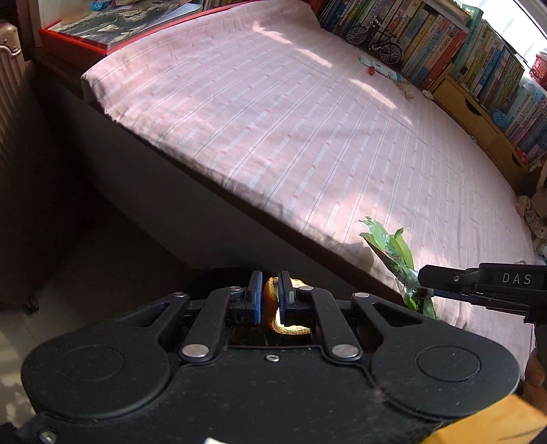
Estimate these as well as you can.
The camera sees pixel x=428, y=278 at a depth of 16.4cm.
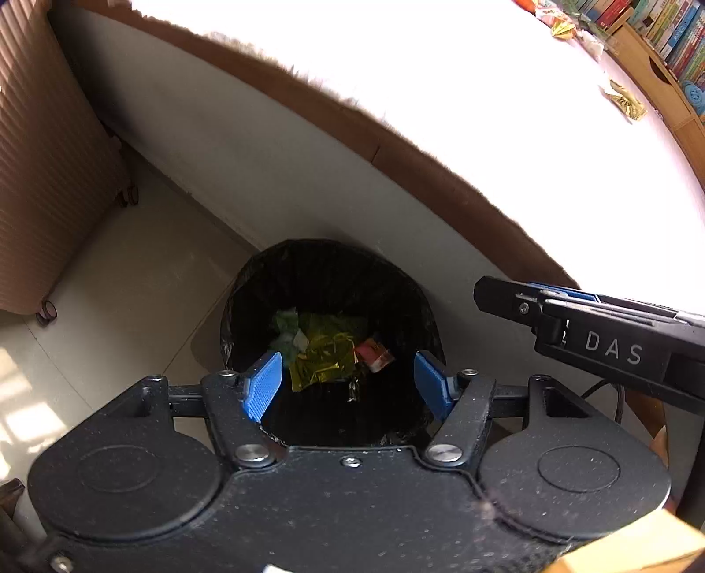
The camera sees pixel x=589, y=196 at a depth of 21.3cm.
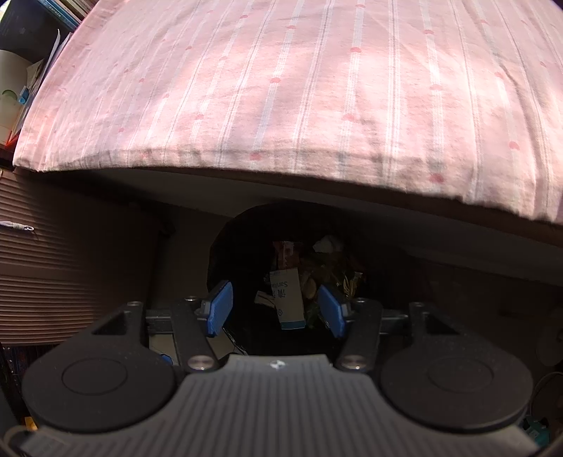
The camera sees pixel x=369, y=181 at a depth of 11.1cm.
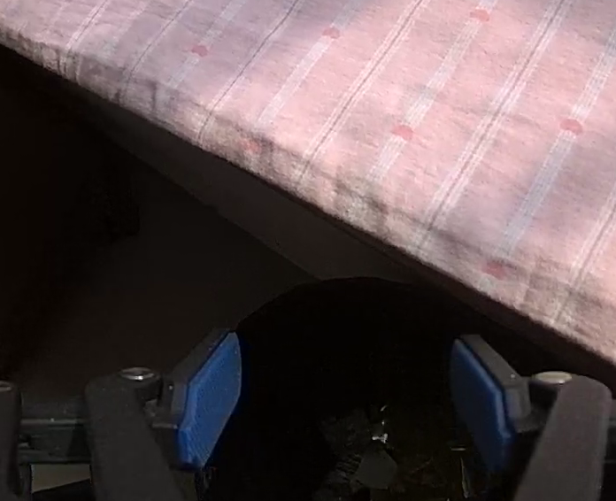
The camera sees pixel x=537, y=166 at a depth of 17.9cm.
